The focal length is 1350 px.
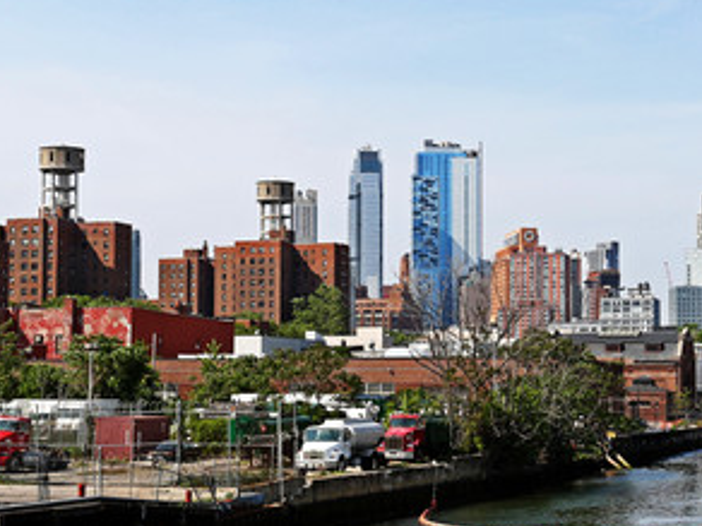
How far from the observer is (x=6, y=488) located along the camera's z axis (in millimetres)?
57927

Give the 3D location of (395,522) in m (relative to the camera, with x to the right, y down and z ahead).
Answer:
(2.32, 13.49, 69.54)

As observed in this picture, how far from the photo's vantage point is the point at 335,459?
71.9 meters

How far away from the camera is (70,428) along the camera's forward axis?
76787 mm

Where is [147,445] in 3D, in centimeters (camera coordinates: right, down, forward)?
(-1007, 913, 6781)

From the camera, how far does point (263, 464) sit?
7321 centimetres

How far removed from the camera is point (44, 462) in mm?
62952

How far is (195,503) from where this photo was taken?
54899mm

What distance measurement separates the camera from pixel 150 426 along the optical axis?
74094mm

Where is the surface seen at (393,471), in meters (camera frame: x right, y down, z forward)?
(2.24, 11.11, 71.14)

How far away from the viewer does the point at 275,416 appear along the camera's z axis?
69987 mm

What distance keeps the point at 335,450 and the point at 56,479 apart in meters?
15.6

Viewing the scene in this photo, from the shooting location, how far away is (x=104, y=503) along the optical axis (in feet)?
162
